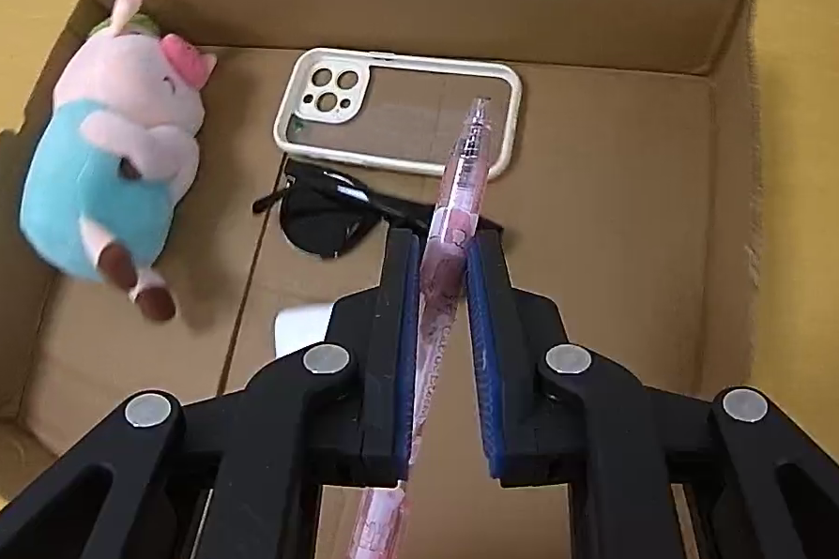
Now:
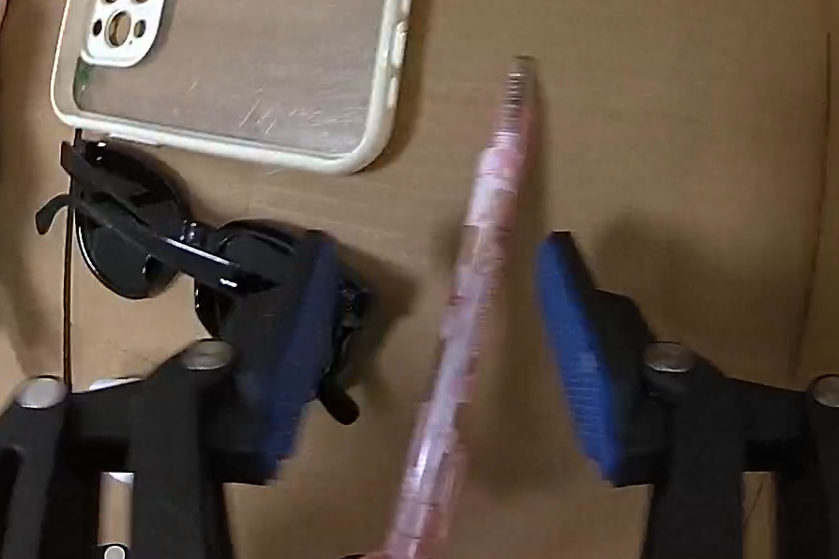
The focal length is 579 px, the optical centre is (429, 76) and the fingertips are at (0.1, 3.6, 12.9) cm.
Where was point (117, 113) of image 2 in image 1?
[330, 148]
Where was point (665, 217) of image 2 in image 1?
[635, 240]
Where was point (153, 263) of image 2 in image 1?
[350, 235]
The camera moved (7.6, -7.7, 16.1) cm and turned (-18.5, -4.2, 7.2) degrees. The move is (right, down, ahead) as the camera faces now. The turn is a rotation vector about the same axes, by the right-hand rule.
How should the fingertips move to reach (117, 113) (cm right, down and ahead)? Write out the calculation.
Same point in image 1: (330, 148)
Lens distortion: too large to triangulate
Depth ≈ 19.9 cm
Right of the camera ≈ -12.0 cm
Down from the camera ≈ 1.4 cm
Offset = (right, down, depth) - fingertips = (-12.0, 1.4, 19.9) - (0.1, 3.6, 12.9) = (-12.1, -2.2, 7.0) cm
Between the fingers? no
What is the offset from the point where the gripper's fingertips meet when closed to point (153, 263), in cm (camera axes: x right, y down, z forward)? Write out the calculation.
Same point in image 1: (350, 235)
Lens distortion: too large to triangulate
Depth ≈ 17.2 cm
Right of the camera ≈ -9.3 cm
Down from the camera ≈ 6.3 cm
Offset = (right, down, depth) - fingertips = (-9.3, 6.3, 17.2) - (0.1, 3.6, 12.9) = (-9.4, 2.7, 4.3) cm
Between the fingers? no
